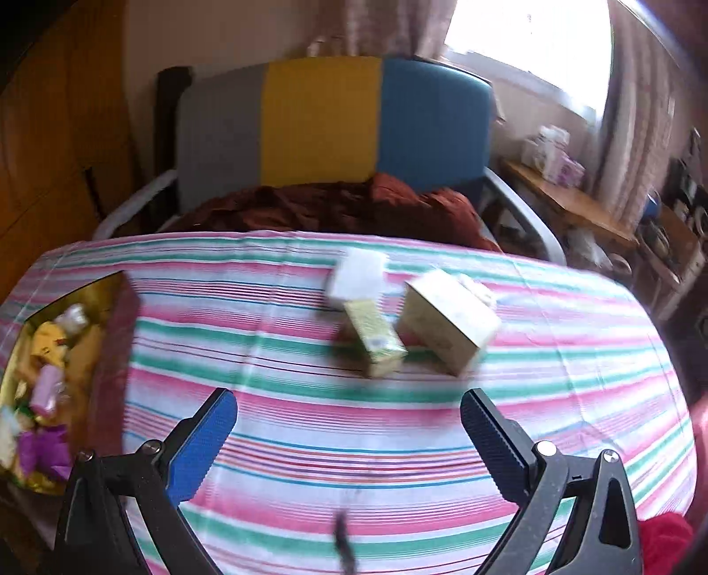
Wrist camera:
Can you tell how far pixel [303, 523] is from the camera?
The estimated depth of pixel [303, 523] from the camera is 0.151 m.

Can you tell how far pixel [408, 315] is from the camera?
The estimated depth of pixel [408, 315] from the camera is 0.286 m.

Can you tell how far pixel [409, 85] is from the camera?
The estimated depth of pixel [409, 85] from the camera is 0.625 m.

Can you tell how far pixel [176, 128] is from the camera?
The estimated depth of pixel [176, 128] from the camera is 0.709 m.

